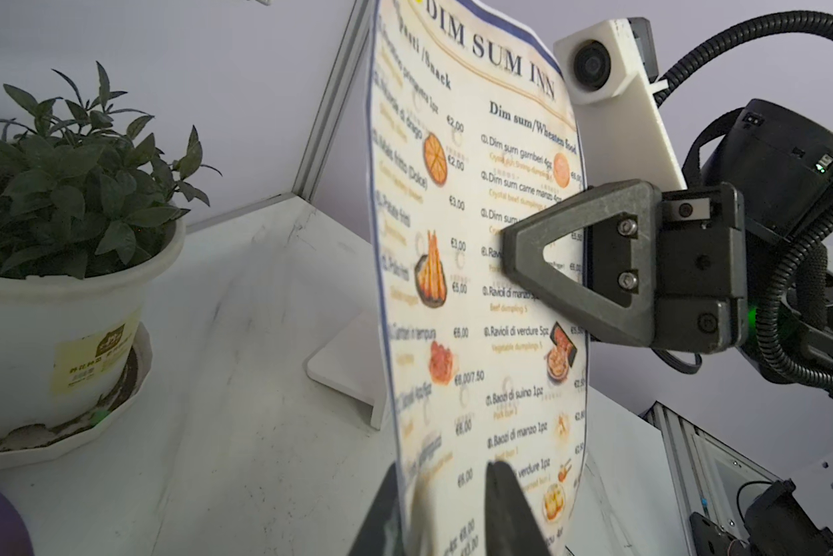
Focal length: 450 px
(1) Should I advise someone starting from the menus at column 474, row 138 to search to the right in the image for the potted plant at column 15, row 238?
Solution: no
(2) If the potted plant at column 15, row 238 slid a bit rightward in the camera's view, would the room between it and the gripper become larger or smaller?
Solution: smaller
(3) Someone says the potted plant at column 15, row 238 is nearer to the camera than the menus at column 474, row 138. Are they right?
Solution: no
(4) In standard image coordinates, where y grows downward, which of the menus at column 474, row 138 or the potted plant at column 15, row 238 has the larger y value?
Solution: the potted plant
